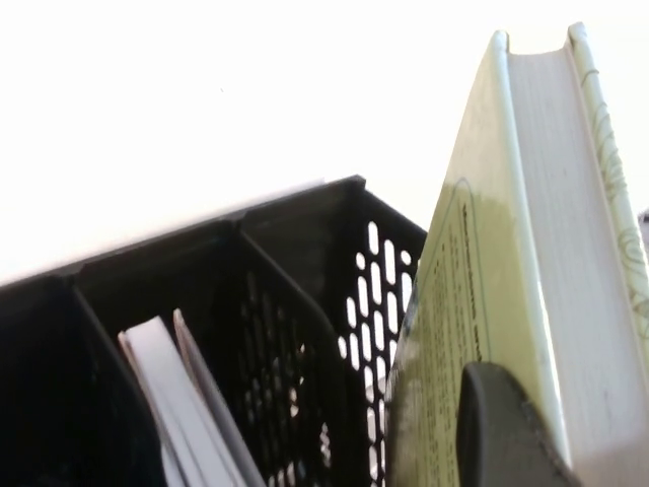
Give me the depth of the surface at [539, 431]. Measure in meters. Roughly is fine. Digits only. 0.08
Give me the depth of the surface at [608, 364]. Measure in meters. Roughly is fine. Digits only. 0.10
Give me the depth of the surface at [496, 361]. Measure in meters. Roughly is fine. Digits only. 0.13
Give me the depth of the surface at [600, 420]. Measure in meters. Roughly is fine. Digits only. 0.09
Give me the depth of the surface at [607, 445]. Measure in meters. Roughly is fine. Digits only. 0.09
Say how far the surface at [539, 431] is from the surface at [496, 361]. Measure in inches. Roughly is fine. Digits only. 2
